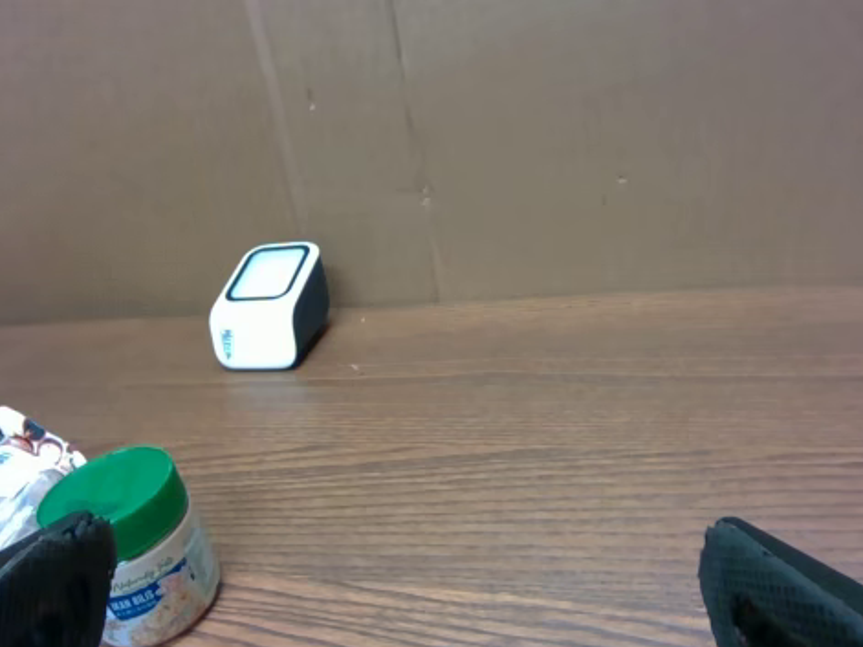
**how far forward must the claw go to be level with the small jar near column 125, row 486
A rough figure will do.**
about 16 centimeters

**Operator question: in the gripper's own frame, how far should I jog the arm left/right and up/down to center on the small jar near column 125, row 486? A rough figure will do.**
left by 15 centimeters / down by 12 centimeters

